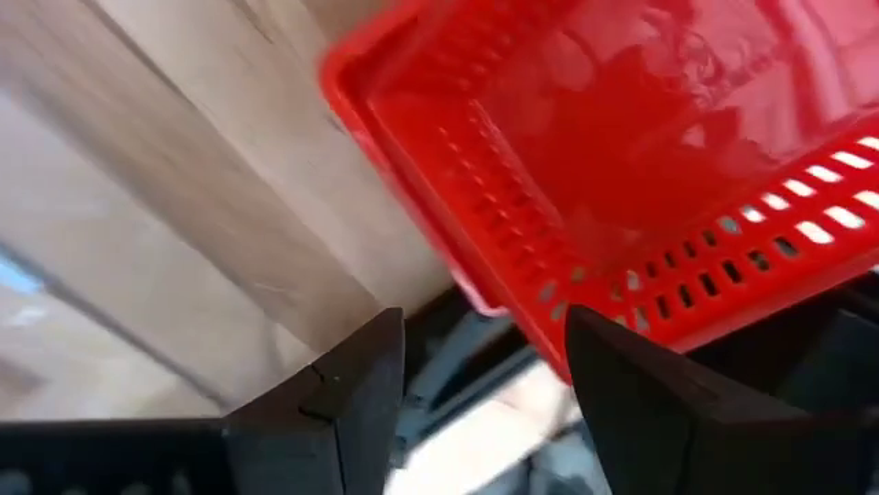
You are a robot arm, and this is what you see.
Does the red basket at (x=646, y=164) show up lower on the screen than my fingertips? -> No.
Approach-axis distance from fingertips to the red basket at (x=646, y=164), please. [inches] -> The red basket at (x=646, y=164): 3.4 inches.
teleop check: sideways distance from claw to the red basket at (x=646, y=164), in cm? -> It comes to 7.0 centimetres right.
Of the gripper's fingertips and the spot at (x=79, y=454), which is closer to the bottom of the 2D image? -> The spot at (x=79, y=454) is nearer the bottom of the 2D image than the gripper's fingertips.
